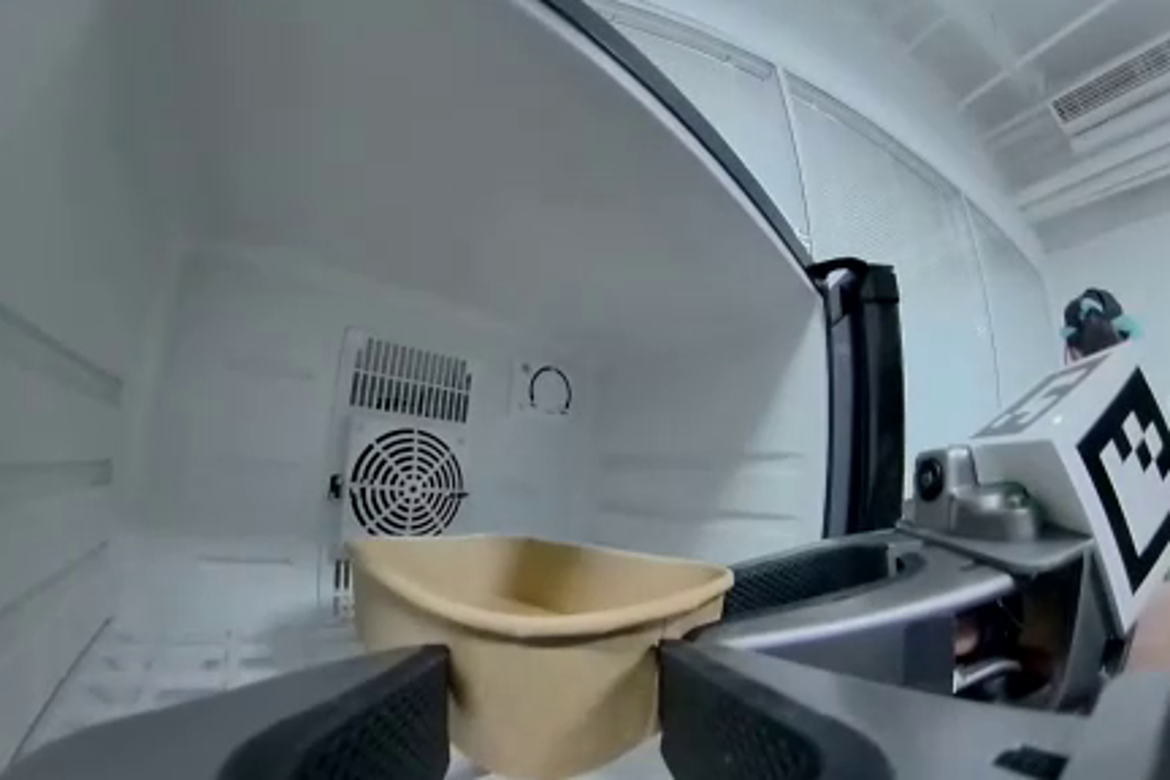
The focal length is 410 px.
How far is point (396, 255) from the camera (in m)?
0.215
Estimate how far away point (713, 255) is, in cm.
20.2
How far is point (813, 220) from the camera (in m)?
0.889
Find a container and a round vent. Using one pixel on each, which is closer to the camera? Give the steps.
Container: pixel (548, 629), depth ~ 8.2 cm
Round vent: pixel (404, 486), depth ~ 26.5 cm
Depths: 8.2 < 26.5
Closer to the camera: container
